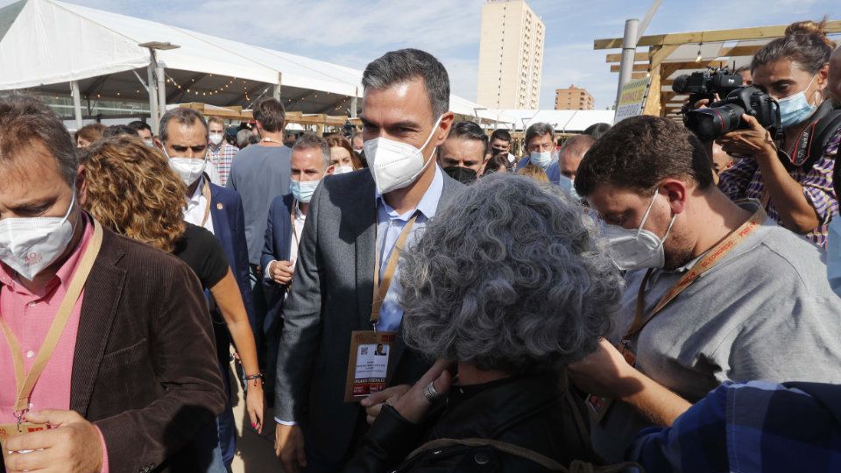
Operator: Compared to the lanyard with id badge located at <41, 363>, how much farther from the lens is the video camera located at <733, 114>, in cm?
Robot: approx. 41.1cm
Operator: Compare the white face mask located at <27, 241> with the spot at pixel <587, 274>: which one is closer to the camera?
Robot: the spot at pixel <587, 274>
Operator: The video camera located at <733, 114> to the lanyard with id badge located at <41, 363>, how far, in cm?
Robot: approx. 144.5cm
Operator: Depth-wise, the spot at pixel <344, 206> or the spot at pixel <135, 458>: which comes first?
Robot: the spot at pixel <135, 458>
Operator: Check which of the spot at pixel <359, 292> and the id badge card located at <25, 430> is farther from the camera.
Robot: the spot at pixel <359, 292>
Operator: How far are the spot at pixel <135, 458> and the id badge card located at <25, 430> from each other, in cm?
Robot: approx. 15.3cm
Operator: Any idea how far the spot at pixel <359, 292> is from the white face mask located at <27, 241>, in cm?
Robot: approx. 55.0cm
